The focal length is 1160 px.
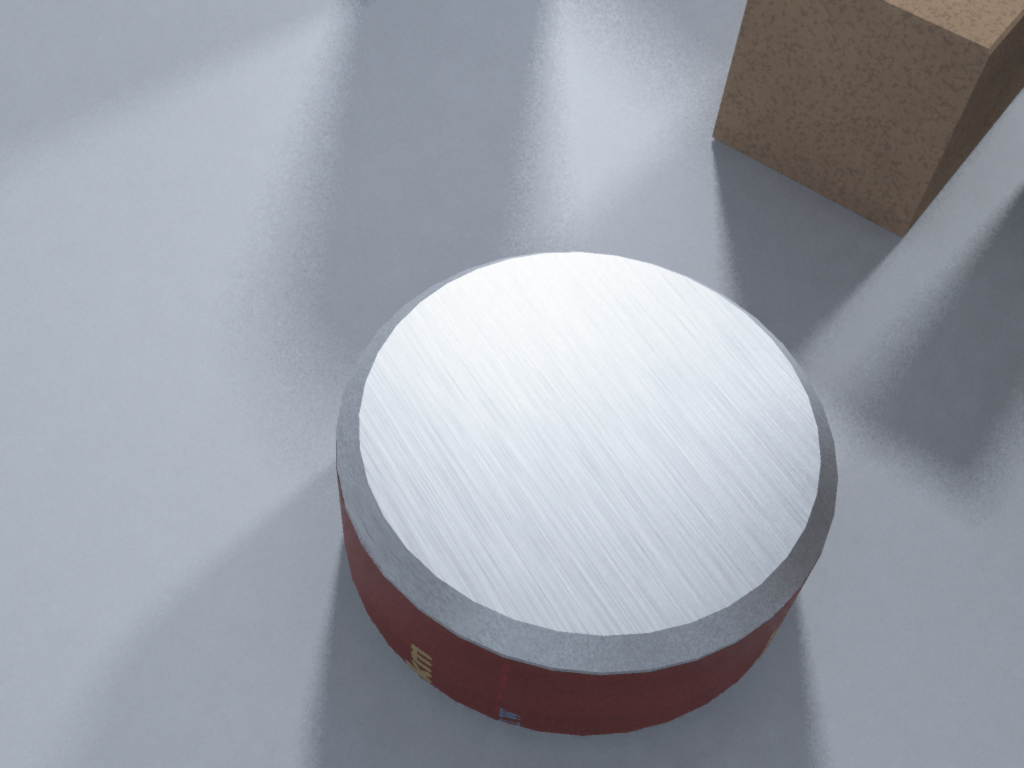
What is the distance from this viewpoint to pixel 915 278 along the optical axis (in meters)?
0.267

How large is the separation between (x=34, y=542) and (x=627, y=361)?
11.3 cm

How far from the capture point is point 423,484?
185 millimetres

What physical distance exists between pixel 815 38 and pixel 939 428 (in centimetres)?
8.9

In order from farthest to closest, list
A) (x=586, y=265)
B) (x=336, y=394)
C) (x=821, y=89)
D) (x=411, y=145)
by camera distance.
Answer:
(x=411, y=145) → (x=821, y=89) → (x=336, y=394) → (x=586, y=265)

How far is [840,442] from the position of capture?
238 mm

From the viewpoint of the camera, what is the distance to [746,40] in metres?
0.266

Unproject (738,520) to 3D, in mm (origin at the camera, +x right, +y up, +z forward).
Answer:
(36, -22, 184)

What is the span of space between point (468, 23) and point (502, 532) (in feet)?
0.590

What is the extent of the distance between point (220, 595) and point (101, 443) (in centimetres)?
4.2

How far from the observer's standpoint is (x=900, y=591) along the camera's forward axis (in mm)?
218

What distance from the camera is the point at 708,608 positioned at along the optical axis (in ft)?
0.573

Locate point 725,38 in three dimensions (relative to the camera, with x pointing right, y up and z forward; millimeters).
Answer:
(58, 94, 317)

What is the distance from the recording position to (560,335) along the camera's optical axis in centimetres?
20.5

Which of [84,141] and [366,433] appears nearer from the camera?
[366,433]

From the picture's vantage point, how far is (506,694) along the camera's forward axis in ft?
0.603

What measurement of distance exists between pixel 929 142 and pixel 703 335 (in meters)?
0.085

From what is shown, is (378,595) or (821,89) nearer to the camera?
(378,595)

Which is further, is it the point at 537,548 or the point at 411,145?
the point at 411,145

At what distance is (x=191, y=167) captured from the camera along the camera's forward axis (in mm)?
274

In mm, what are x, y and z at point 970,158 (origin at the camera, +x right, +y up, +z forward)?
(116, 57, 293)

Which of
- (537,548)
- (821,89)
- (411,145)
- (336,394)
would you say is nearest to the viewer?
(537,548)
